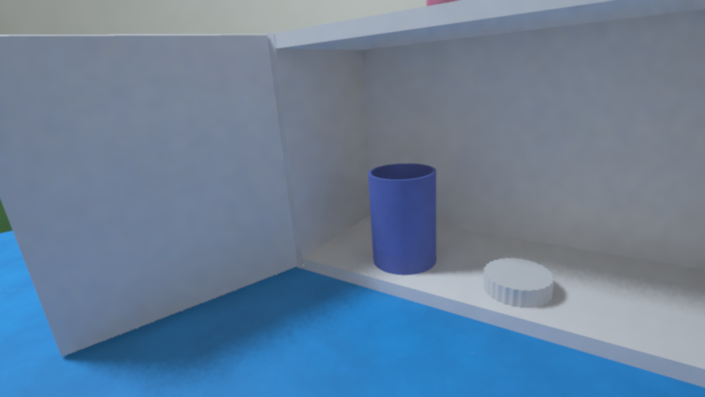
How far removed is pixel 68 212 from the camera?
30.4cm

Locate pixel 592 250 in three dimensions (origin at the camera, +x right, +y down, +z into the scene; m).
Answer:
(0.261, 0.057, 0.408)

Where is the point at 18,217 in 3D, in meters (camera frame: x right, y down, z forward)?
(-0.255, 0.015, 0.286)

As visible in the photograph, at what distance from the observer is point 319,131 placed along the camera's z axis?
44.0cm

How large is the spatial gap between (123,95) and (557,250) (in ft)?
1.49

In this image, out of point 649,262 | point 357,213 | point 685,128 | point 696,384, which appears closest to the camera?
point 696,384

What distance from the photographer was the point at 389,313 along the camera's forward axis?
13.83 inches

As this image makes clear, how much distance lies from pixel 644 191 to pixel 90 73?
1.654ft

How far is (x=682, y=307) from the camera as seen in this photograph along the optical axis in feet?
1.01

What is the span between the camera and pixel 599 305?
319 millimetres

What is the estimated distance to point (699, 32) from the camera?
31.3 cm

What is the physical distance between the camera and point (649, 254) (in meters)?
0.38

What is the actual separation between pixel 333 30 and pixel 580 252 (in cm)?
34.4

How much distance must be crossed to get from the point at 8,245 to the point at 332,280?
54.7 cm

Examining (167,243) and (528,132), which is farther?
(528,132)

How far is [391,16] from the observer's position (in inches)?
11.61
